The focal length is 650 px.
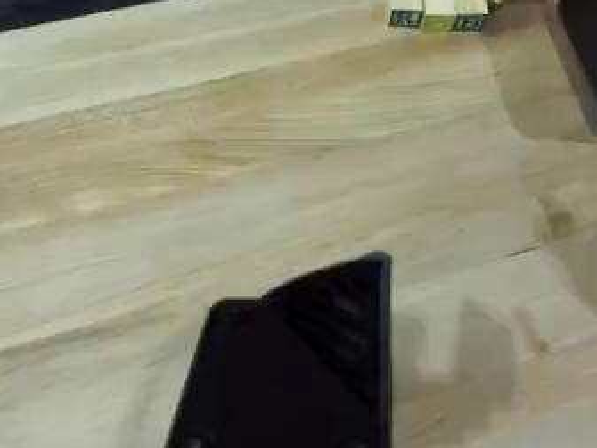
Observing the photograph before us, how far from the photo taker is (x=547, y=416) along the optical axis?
524 millimetres

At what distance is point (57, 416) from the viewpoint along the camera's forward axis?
20.84 inches

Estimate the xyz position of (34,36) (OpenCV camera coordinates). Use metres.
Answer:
(-0.231, -0.167, 0.622)

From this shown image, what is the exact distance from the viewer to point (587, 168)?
58.3 centimetres

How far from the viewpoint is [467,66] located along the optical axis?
61.3cm

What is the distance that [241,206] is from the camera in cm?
57.5

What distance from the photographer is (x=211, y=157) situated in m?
0.588

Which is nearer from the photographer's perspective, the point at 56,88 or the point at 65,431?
the point at 65,431

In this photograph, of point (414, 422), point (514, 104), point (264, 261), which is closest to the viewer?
point (414, 422)

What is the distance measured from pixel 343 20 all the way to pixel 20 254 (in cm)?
35.1

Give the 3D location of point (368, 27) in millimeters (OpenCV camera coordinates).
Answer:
(68, -189, 625)

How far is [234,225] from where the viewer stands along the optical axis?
571 mm

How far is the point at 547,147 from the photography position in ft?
1.933

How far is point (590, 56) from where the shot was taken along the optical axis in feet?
1.805

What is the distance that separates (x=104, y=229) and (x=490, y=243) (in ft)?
1.089

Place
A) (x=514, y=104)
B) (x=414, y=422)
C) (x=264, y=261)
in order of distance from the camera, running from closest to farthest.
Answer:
1. (x=414, y=422)
2. (x=264, y=261)
3. (x=514, y=104)

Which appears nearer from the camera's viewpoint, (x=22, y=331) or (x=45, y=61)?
(x=22, y=331)

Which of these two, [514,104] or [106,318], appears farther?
[514,104]

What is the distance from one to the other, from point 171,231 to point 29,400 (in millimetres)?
168

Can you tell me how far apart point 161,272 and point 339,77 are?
0.238 m

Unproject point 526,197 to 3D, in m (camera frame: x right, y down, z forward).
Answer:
(0.210, -0.025, 0.576)

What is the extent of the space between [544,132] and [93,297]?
16.73 inches

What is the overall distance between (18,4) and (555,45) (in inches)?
57.02
